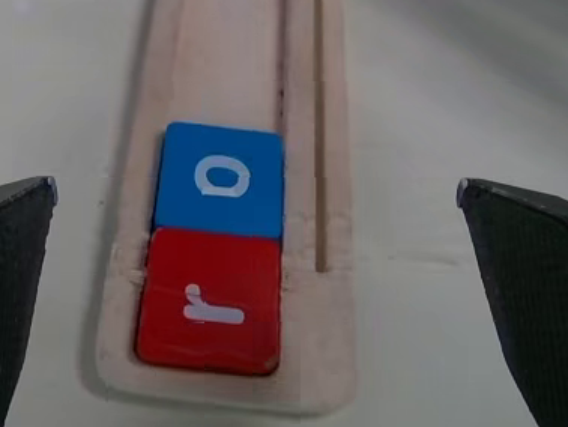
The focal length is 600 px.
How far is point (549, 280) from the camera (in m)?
0.077
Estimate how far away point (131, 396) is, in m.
0.124
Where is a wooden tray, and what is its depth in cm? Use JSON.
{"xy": [245, 44], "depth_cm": 18.1}
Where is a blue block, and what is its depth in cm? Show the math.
Position in the image: (223, 175)
Endpoints: (160, 173), (283, 186)
Apparent size = sqrt((283 - 160)**2 + (186 - 173)**2) = 124 px
Physical size ~ 3.1 cm
Distance = focal length * physical size / apparent size = 600 * 3.1 / 124 = 15.0 cm
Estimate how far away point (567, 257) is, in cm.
7.4
